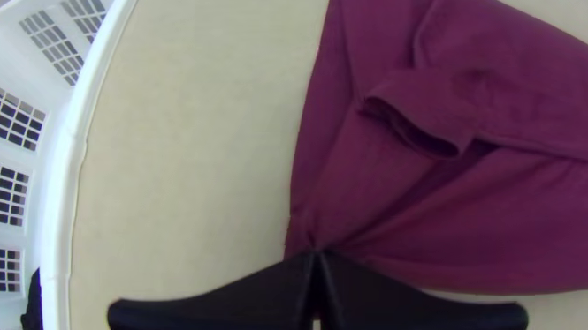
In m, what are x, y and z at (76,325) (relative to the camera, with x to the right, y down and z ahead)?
(-0.163, 0.113, 0.158)

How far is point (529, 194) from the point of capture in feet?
0.543

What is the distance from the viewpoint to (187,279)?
0.170 metres

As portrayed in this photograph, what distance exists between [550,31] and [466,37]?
0.130 metres

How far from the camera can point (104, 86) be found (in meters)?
0.207

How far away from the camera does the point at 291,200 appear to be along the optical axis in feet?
0.599

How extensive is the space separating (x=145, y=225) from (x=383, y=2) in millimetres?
245

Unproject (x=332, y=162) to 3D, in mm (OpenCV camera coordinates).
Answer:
(22, -1, 177)

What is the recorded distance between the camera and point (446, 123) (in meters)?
0.177

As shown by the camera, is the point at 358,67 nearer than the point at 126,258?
No

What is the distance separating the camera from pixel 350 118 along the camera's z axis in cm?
18.5

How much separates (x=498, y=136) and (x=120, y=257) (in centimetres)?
27.0

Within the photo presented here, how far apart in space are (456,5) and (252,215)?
24.0 cm

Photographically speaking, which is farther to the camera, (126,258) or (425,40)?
(425,40)

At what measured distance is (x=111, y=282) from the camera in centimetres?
16.8

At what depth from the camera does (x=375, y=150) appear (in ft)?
0.579

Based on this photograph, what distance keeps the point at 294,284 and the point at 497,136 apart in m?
0.185

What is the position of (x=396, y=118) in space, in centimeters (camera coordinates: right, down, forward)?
(6.3, -2.9, 18.1)

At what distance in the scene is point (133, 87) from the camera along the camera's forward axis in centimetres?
20.5

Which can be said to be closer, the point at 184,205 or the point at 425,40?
the point at 184,205

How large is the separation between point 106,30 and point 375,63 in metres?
0.223
